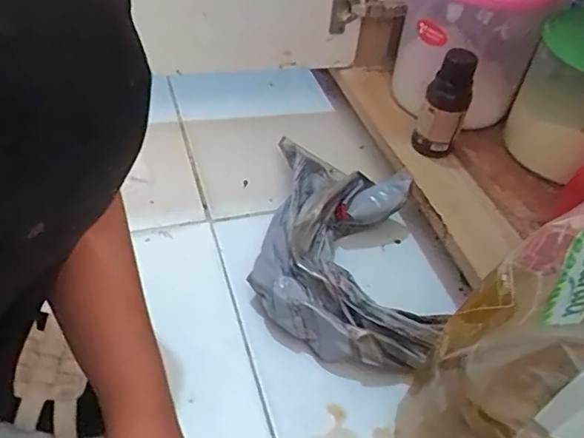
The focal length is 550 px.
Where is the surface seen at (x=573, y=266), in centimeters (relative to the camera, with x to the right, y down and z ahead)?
(16.7, 2.8, 32.5)

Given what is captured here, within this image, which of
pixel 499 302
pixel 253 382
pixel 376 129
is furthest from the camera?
pixel 376 129

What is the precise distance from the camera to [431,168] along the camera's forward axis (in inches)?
23.82

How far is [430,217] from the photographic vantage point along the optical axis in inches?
22.28

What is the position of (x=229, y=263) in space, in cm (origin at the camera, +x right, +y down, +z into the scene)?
(-6.6, 4.7, 57.5)

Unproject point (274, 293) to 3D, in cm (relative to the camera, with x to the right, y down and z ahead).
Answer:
(-1.6, 6.8, 49.6)

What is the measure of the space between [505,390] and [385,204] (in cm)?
31.3

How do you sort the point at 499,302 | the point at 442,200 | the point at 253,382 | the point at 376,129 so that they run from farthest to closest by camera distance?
the point at 376,129 → the point at 442,200 → the point at 253,382 → the point at 499,302

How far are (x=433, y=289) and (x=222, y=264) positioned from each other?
8.76 inches

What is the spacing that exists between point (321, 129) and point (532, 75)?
268mm

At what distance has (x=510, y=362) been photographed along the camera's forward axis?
27.3 centimetres

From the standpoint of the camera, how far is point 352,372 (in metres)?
0.490

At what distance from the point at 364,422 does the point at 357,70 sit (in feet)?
1.507

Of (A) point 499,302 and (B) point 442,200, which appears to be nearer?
(A) point 499,302

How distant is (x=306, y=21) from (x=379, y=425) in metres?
0.487

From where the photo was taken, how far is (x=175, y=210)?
62.7 centimetres

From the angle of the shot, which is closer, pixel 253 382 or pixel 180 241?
pixel 253 382

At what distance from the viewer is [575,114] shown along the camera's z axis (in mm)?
561

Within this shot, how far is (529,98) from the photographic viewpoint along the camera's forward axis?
61.8cm

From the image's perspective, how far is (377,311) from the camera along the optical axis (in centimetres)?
48.2

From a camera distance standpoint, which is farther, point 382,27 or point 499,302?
point 382,27

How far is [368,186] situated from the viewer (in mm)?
603

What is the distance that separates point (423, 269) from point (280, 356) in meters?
0.188
